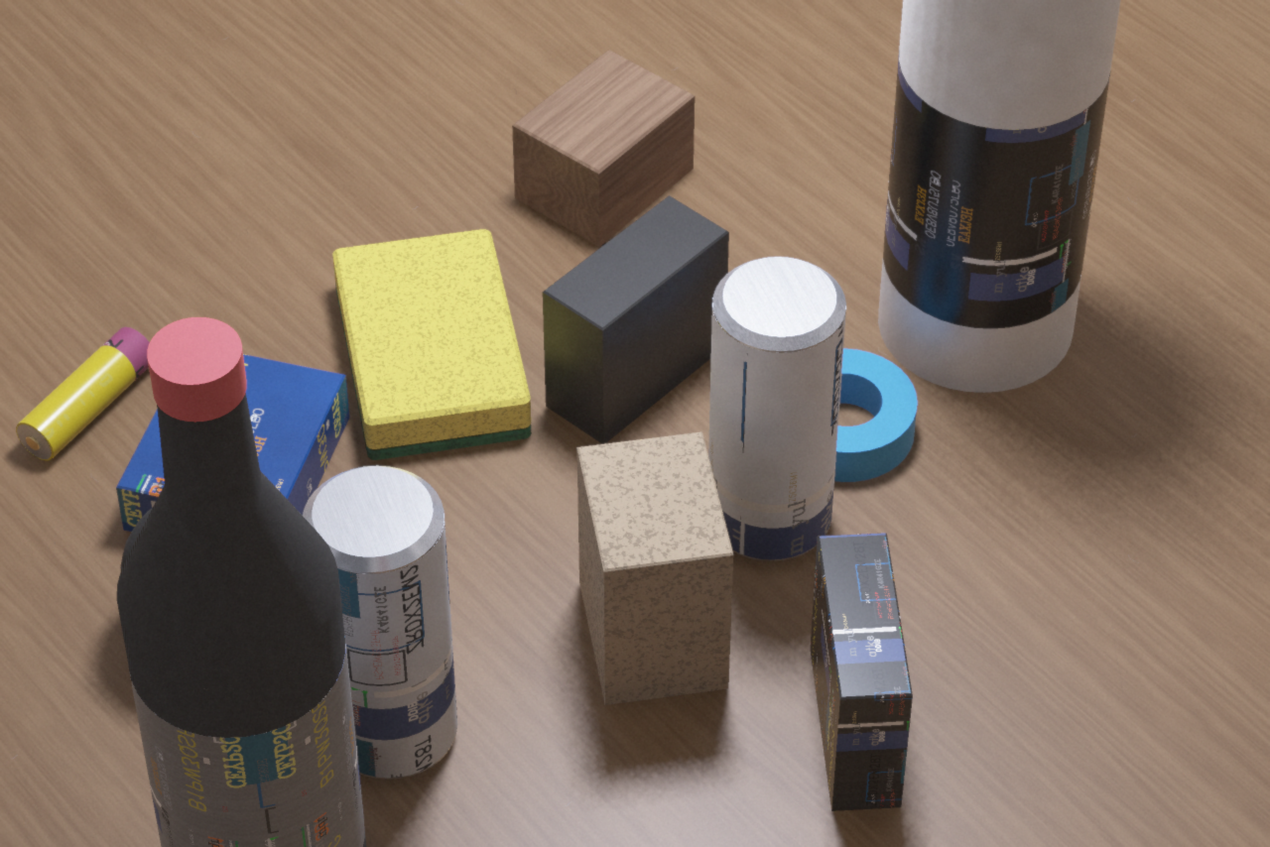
* **camera-to-box at pixel (x=654, y=567) distance:** 124 cm
* **distance camera to the block at pixel (x=603, y=147):** 146 cm
* **farther from lens, the point at (x=261, y=419) or the point at (x=298, y=822):** the point at (x=261, y=419)
* **camera-to-point at (x=110, y=634) distance:** 133 cm
